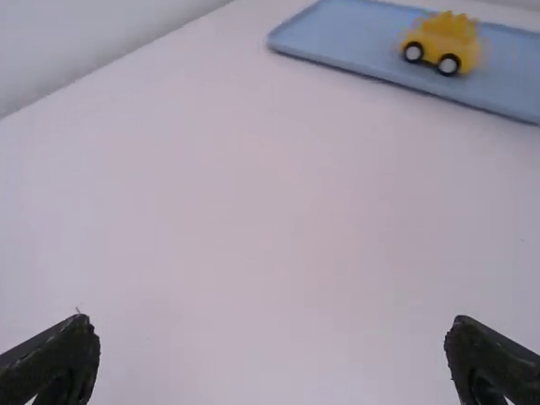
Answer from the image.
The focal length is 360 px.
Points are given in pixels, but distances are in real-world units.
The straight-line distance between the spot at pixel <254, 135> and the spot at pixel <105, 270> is 189 millimetres.
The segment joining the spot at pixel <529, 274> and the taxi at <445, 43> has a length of 318 millimetres.
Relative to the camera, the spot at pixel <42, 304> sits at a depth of 228 millimetres.
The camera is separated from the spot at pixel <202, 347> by 215 millimetres.
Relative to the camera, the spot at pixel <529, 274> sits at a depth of 264 millimetres.
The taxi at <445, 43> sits 455 millimetres from the camera.
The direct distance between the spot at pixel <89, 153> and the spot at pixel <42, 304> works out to 154 millimetres.
